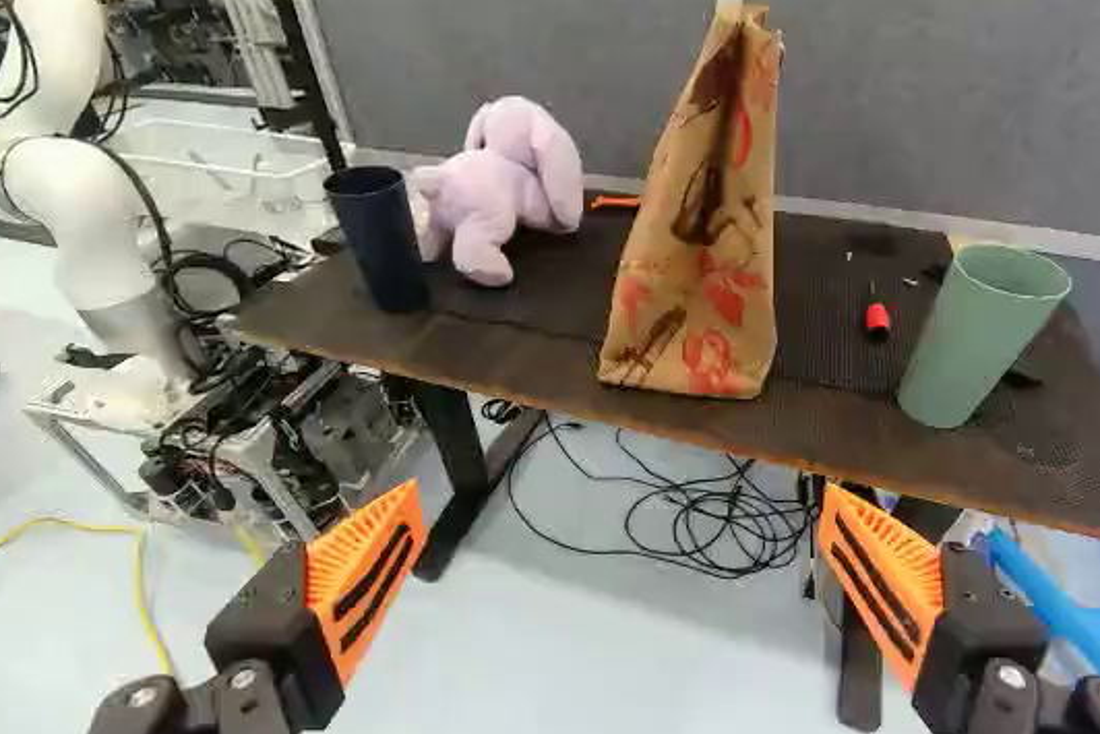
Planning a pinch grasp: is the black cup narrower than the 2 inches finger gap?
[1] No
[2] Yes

[1]

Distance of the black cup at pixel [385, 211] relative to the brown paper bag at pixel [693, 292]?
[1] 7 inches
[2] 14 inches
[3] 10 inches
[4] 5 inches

[2]

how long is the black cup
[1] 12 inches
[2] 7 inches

[2]

